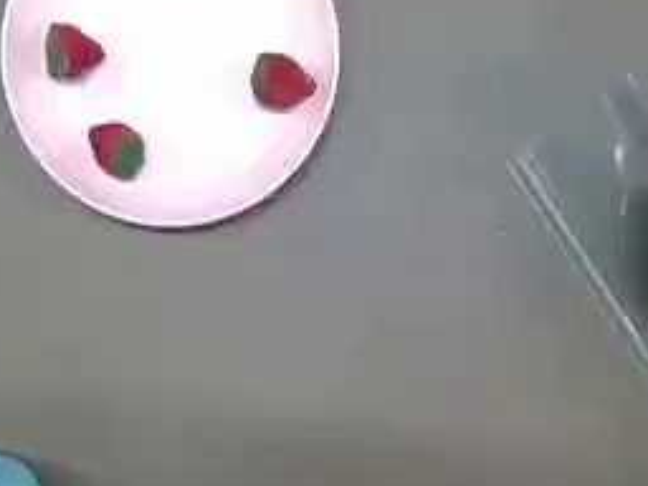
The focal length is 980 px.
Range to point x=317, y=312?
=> about 61.3 centimeters
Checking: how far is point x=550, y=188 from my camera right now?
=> about 61.5 centimeters
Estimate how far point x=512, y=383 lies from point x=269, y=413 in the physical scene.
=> about 15.4 centimeters
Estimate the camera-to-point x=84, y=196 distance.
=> about 59.2 centimeters
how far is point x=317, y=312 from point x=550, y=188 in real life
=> about 16.1 centimeters
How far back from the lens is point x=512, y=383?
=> about 61.4 centimeters
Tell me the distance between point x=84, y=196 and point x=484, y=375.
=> about 26.9 centimeters
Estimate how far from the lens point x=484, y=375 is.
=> about 61.4 centimeters
